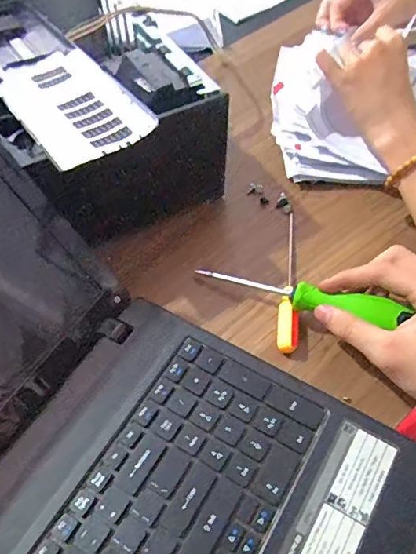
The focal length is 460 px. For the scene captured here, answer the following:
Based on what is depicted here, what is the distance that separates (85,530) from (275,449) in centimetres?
12.8

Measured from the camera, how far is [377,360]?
0.31 meters

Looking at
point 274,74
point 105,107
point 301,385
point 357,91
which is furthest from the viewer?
point 274,74

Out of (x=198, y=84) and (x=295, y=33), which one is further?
(x=295, y=33)

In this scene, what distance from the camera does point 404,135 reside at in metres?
0.42

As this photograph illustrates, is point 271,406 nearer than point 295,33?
Yes

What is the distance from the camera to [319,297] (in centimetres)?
34.9

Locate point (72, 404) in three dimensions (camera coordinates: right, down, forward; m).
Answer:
(-0.091, 0.087, 0.298)

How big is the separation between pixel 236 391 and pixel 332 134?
0.940 feet

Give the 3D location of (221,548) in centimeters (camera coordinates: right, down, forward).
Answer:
(0.8, 16.2, 24.8)

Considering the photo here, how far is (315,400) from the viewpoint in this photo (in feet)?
1.00

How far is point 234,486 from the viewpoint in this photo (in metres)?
0.27

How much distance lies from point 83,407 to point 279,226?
0.25 m

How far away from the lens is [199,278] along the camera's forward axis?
39.3 centimetres

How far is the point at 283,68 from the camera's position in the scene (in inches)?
21.82

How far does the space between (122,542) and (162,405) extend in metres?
0.09

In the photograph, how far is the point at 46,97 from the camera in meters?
0.38

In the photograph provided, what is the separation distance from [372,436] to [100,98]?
311 millimetres

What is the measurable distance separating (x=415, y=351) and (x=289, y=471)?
4.60 inches

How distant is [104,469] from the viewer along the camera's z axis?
0.27 metres

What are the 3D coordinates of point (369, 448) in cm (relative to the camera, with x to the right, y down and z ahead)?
(10.6, 11.4, 28.4)

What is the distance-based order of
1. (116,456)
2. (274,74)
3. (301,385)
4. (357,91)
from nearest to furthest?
(116,456)
(301,385)
(357,91)
(274,74)

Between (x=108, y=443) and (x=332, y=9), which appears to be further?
(x=332, y=9)
